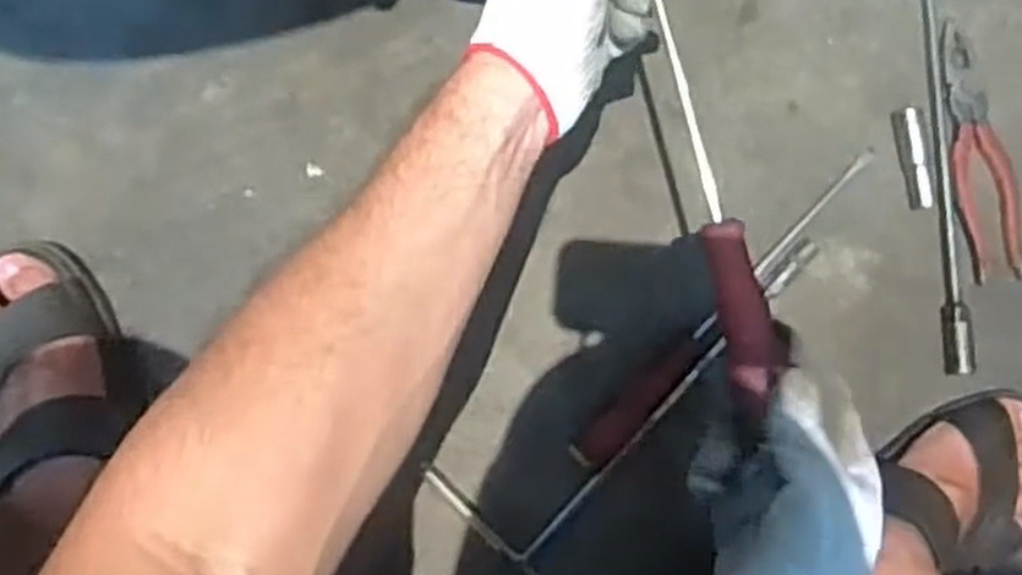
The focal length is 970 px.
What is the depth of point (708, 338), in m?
0.680
